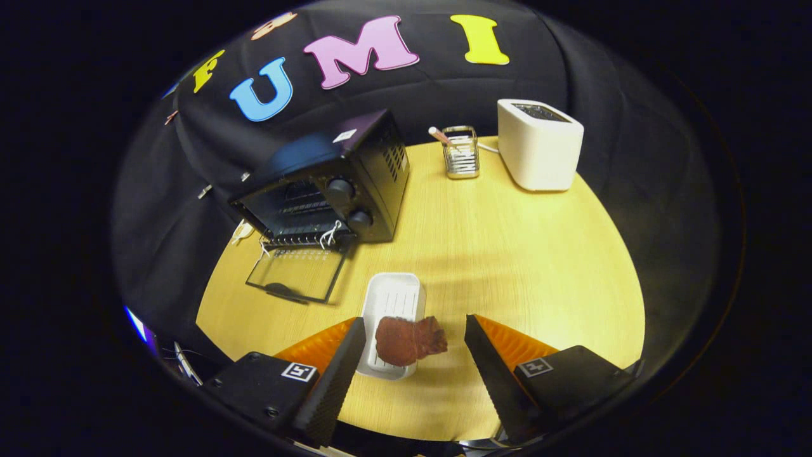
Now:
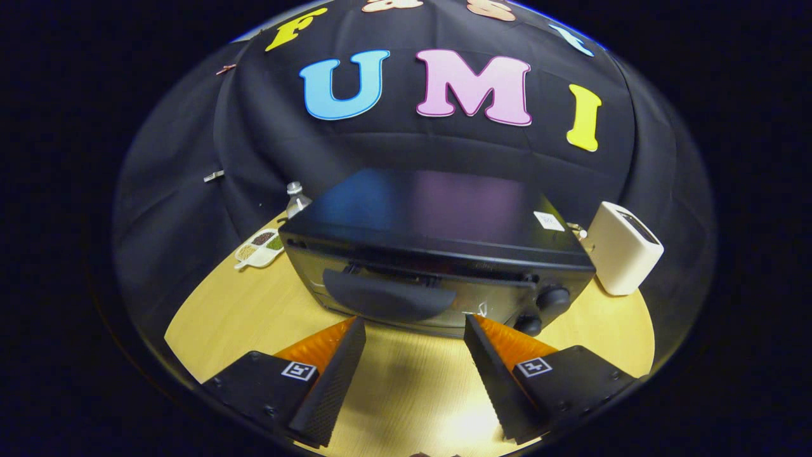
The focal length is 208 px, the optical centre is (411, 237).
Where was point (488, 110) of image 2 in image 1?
[377, 64]
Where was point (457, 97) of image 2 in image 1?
[347, 65]
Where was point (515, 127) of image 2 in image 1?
[407, 68]
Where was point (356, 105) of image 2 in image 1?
[279, 101]
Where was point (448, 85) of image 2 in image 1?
[336, 60]
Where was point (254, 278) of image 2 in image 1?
[245, 246]
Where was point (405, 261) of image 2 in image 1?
[264, 191]
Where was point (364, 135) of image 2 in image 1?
[294, 119]
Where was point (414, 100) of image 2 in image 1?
[318, 81]
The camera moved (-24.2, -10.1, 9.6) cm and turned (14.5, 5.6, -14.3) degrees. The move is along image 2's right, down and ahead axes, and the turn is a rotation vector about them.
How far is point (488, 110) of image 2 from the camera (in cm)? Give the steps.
In image 1: (377, 64)
Lens distortion: too large to triangulate
Depth ≈ 47.9 cm
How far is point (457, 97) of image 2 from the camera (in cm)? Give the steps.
In image 1: (347, 65)
Lens distortion: too large to triangulate
Depth ≈ 47.0 cm
